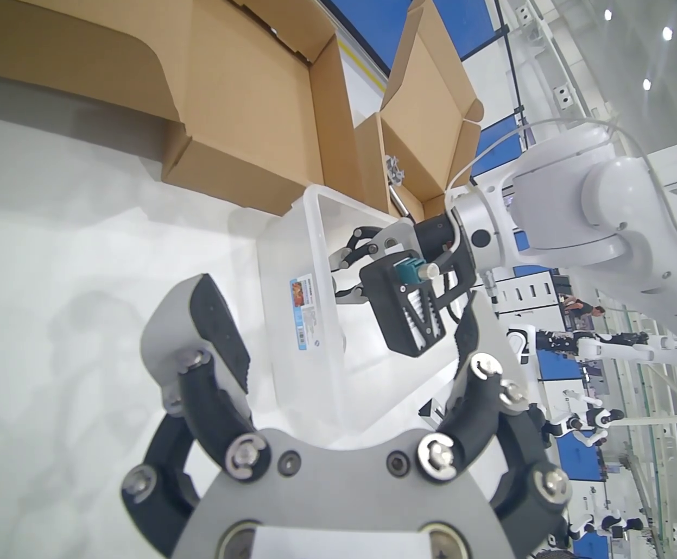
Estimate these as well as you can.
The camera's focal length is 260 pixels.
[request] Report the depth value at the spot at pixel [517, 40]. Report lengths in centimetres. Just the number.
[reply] 374.7
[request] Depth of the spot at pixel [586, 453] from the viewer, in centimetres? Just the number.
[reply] 415.9
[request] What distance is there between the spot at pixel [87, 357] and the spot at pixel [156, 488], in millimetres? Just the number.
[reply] 154
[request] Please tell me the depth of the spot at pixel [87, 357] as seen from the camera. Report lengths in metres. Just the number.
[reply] 0.162
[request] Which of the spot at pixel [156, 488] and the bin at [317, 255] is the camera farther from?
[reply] bin at [317, 255]
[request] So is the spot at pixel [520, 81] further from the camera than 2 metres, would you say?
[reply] yes
